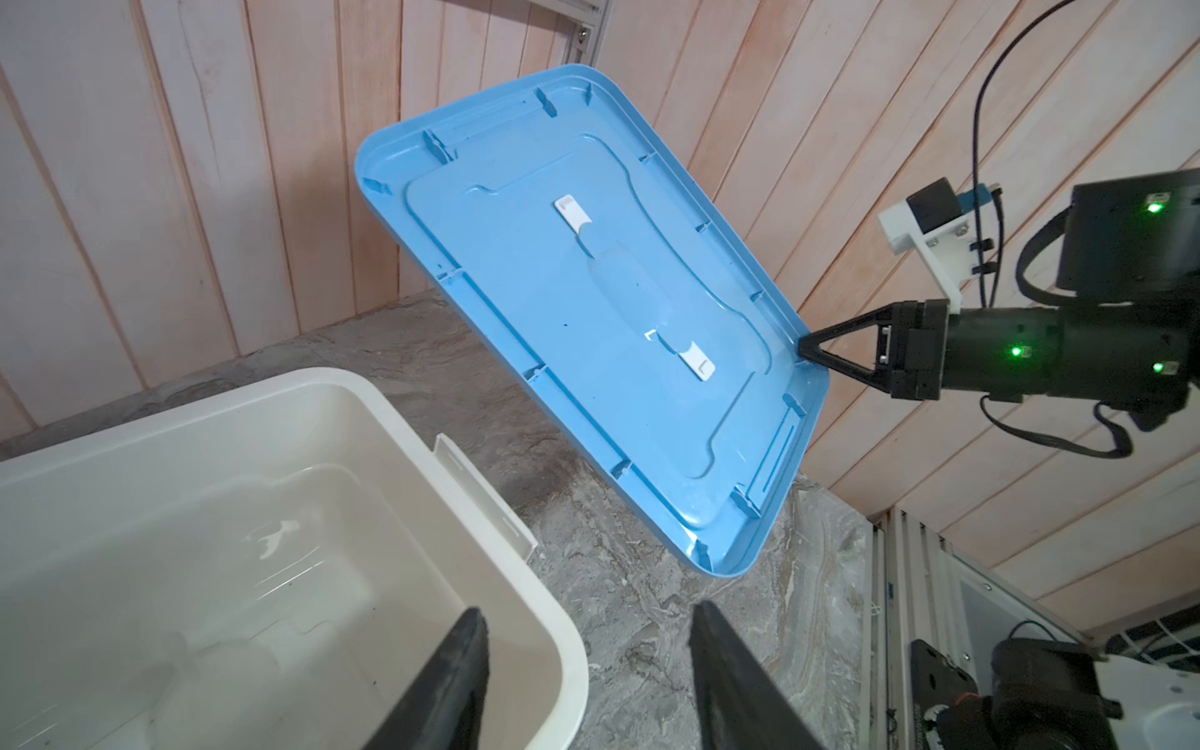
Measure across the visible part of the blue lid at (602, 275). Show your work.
Real span ~ 33.4 cm
Opposite edges: (456, 103), (787, 493)
Span in pixels = sqrt((787 - 456)**2 + (493 - 103)**2) = 512 px
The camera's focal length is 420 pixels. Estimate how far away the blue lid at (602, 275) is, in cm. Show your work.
Depth = focal length * real span / span in pixels = 420 * 33.4 / 512 = 27.4 cm
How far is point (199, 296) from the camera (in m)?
0.39
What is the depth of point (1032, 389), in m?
0.28
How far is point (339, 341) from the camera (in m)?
0.51
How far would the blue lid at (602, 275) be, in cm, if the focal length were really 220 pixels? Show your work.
Depth = focal length * real span / span in pixels = 220 * 33.4 / 512 = 14.4 cm
